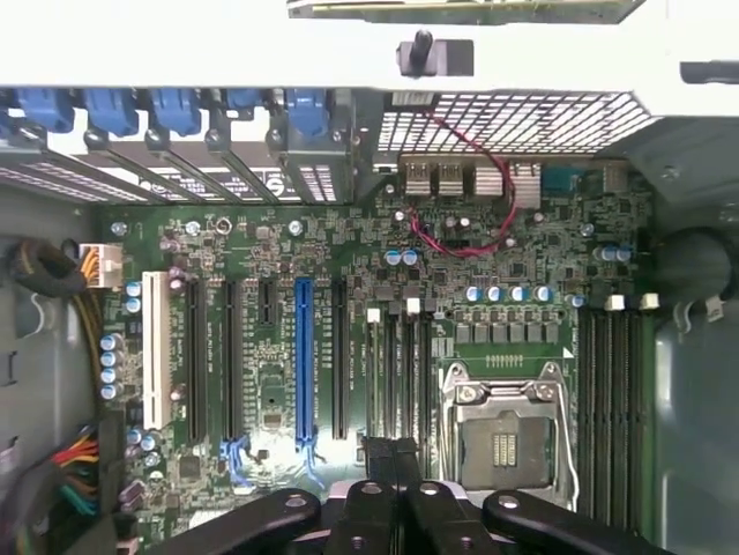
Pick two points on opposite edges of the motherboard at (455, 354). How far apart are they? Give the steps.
Actual size: about 31.6 cm
Edge pixels: (108, 367), (643, 347)
Size in pixels = sqrt((643 - 108)^2 + (367 - 347)^2) = 535 px
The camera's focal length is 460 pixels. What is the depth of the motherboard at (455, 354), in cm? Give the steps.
Depth = focal length * actual size / size in pixels = 460 * 31.6 / 535 = 27.2 cm
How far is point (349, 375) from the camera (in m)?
0.268
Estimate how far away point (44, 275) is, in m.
0.203
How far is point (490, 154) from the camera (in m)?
0.233
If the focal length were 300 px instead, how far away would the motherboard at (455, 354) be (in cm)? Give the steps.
Depth = focal length * actual size / size in pixels = 300 * 31.6 / 535 = 17.7 cm
